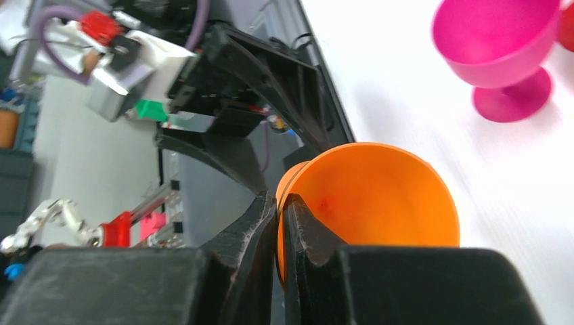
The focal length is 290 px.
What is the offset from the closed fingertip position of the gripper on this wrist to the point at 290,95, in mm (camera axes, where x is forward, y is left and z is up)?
(90, -7, 72)

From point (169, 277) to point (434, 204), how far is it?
13.7cm

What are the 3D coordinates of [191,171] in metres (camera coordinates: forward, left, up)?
(0.789, 0.251, -0.028)

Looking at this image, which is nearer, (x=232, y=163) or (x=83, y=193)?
(x=232, y=163)

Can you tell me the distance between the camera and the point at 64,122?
2180 millimetres

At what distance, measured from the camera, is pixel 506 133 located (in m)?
0.33

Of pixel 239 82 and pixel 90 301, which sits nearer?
pixel 90 301

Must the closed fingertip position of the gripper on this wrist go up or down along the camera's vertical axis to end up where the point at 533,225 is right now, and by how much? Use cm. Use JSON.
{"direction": "down", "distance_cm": 4.9}

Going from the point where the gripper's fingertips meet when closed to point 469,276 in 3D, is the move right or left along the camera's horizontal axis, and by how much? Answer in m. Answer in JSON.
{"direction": "right", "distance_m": 0.023}

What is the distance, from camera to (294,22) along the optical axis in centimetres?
61.7

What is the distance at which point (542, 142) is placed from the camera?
31.0 centimetres

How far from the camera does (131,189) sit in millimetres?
2287

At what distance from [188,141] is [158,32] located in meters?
0.10

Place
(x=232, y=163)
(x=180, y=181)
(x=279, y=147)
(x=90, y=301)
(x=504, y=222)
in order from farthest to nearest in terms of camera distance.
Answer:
(x=180, y=181), (x=279, y=147), (x=504, y=222), (x=232, y=163), (x=90, y=301)

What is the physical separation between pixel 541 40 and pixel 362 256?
25.7cm

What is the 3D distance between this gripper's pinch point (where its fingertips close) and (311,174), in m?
0.02

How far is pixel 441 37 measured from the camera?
25.4 cm

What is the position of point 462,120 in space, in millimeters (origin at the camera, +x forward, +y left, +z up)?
(367, -225, 51)

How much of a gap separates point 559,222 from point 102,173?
2.51 metres

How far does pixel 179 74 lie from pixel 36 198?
86.93 inches

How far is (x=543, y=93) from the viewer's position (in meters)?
0.32

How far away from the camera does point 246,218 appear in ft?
0.34

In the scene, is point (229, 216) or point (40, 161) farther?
point (40, 161)

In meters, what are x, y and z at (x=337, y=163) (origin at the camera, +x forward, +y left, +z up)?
(0.160, -0.029, -0.001)

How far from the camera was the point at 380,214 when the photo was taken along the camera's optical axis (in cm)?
16.7

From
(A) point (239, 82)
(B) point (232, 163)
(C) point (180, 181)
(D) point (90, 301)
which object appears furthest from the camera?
(C) point (180, 181)

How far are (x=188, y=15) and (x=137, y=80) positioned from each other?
0.09m
